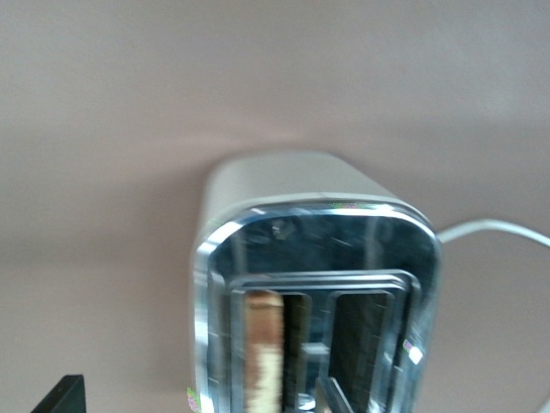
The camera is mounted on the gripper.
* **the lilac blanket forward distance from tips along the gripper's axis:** no lilac blanket in view
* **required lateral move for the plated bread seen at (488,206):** no plated bread visible
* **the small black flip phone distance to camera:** not in the image
